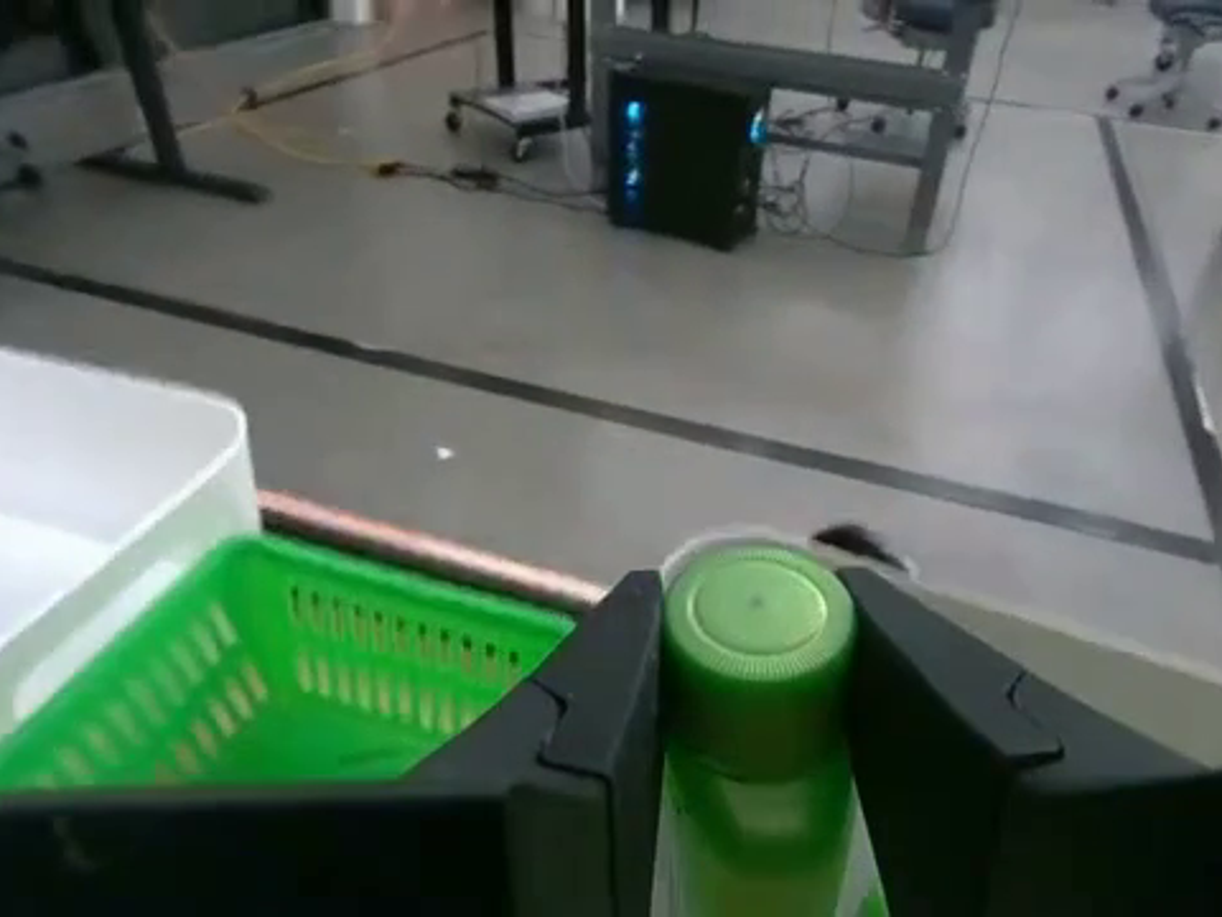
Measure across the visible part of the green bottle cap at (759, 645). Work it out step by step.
True size ≈ 2.5 cm
Edge pixels: (759, 546), (759, 778)
Apparent size = 778 - 546 = 232 px
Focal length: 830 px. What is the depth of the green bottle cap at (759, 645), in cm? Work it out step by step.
Distance = focal length * true size / apparent size = 830 * 2.5 / 232 = 8.9 cm
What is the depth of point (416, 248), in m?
2.58
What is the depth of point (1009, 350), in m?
2.32
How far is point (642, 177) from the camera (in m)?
2.70
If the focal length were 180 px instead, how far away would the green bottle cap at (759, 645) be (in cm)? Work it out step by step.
Distance = focal length * true size / apparent size = 180 * 2.5 / 232 = 1.9 cm
